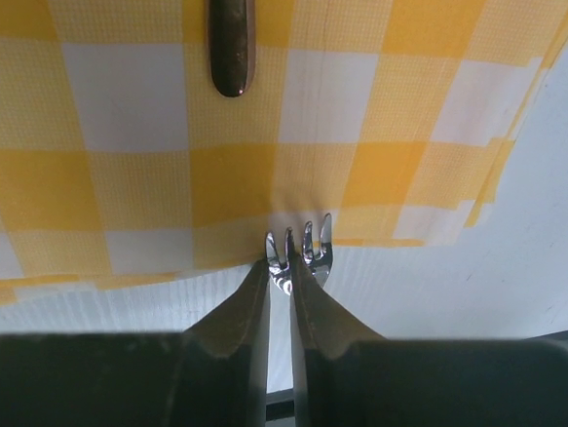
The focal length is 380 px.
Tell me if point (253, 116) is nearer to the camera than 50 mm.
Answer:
no
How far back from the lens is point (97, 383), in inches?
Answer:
1.2 in
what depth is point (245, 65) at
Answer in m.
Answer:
0.093 m
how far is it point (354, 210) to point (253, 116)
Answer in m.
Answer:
0.052 m
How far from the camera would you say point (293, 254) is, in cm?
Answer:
13.8 cm
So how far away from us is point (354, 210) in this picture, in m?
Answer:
0.135 m
